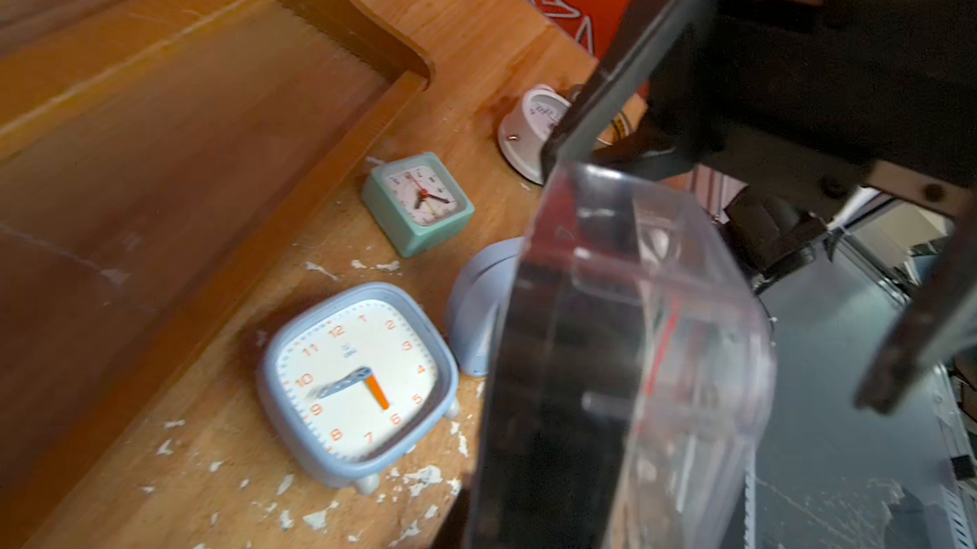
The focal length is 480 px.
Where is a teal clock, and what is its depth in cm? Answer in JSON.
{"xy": [418, 205], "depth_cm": 35.2}
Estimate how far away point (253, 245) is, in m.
0.28
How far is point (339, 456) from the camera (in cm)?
24.5
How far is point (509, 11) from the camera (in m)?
0.61
